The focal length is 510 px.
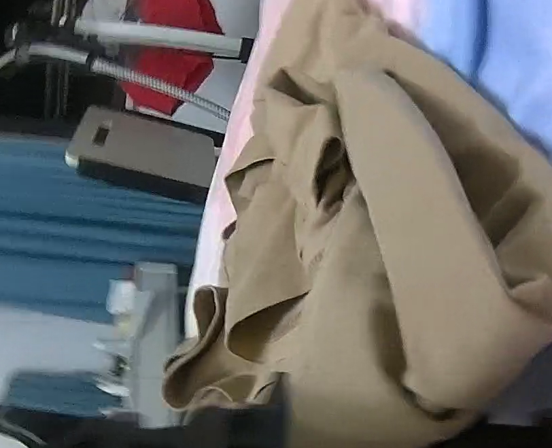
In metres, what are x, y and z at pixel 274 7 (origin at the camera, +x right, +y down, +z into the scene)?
(-0.006, -0.209, 0.455)

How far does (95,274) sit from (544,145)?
211.8cm

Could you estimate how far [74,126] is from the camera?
2.01 metres

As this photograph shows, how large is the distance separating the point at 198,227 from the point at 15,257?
2.680 ft

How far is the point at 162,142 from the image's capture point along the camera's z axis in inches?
47.59

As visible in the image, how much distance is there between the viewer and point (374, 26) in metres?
0.22

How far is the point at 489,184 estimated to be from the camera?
0.391ft

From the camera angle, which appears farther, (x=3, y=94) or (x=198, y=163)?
(x=3, y=94)

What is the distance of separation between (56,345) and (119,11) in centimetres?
146.3

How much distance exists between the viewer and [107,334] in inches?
82.82

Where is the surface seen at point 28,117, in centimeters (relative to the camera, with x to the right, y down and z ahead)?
(-107.9, -47.4, 197.2)

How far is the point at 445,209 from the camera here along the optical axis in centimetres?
10.1

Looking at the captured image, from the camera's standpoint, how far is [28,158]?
1.73 m

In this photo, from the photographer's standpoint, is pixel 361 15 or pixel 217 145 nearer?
pixel 361 15

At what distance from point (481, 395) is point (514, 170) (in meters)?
0.06

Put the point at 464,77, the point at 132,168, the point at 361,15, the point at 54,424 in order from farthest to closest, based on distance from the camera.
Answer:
the point at 54,424 > the point at 132,168 > the point at 361,15 > the point at 464,77

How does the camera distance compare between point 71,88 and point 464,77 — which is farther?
point 71,88

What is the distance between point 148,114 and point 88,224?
790mm

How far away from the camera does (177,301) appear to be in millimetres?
1937

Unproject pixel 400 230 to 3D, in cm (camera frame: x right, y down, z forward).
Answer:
(2.7, 0.1, 10.8)

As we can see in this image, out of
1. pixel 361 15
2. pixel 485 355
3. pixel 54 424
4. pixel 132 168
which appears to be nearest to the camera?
pixel 485 355

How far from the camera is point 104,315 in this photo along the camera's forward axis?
215.2 cm

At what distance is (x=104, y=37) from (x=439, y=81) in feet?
3.52
